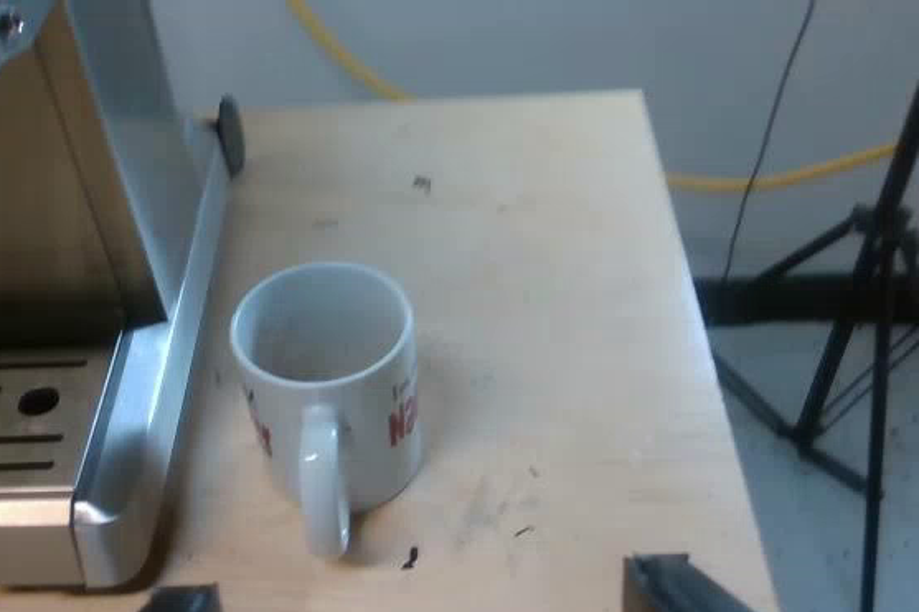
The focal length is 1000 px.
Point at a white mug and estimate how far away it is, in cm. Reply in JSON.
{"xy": [334, 383], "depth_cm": 42.5}
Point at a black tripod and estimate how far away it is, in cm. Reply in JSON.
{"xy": [837, 330], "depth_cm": 127.0}
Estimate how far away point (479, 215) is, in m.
0.646
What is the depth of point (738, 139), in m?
1.325
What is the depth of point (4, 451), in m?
0.456
